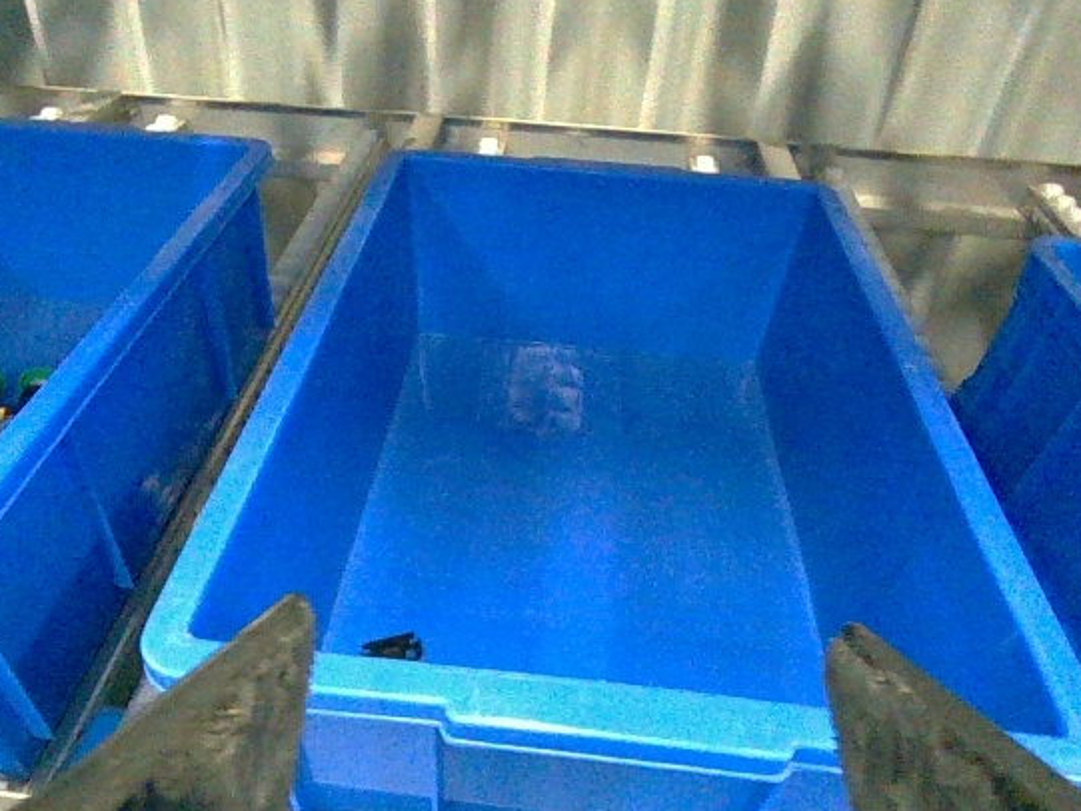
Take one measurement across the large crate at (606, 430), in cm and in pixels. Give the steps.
Physical span ~ 35.3 cm
Opposite edges: (225, 474), (1022, 554)
Span in the image = sqrt((1022 - 225)**2 + (554 - 474)**2) = 801 px
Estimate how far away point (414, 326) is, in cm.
73.8
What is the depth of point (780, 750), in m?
0.274
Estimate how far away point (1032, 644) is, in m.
0.303
